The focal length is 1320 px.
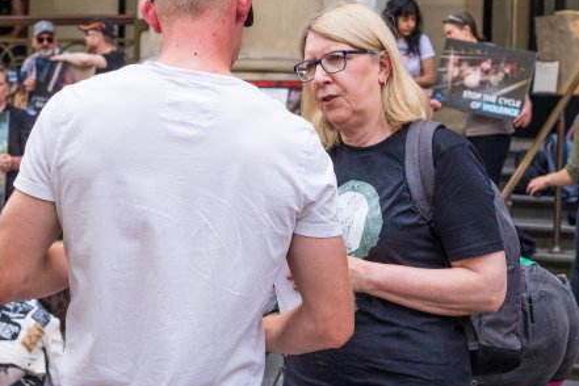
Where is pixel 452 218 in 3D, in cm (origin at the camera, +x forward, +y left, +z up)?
(311, -38, -6)

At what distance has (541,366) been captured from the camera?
11.4 ft

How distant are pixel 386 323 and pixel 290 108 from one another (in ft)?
25.6

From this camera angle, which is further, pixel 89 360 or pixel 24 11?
pixel 24 11

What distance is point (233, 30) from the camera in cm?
251

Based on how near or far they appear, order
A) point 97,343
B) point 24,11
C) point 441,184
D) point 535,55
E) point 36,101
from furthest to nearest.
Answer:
point 24,11 > point 36,101 > point 535,55 > point 441,184 > point 97,343

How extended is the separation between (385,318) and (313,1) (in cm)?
920

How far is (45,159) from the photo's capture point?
241 centimetres

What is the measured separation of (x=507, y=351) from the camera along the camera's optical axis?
328 centimetres

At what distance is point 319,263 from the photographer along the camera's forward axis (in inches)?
99.4

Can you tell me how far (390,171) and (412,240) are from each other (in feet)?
0.60

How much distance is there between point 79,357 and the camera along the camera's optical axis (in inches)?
97.1

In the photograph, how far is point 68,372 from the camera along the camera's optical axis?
8.17 feet

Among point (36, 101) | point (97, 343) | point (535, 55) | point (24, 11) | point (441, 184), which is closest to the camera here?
point (97, 343)

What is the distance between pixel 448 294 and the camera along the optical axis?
3.10 m

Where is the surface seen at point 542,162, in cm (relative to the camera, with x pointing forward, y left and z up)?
(1127, -217, 26)

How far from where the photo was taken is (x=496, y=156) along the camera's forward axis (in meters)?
9.13

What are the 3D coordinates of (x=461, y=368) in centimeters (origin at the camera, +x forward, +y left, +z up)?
(319, -41, -42)

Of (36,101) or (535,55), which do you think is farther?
(36,101)

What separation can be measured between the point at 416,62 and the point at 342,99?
6290mm

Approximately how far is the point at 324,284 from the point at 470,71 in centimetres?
695

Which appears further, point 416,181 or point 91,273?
point 416,181

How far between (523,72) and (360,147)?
6.14 m
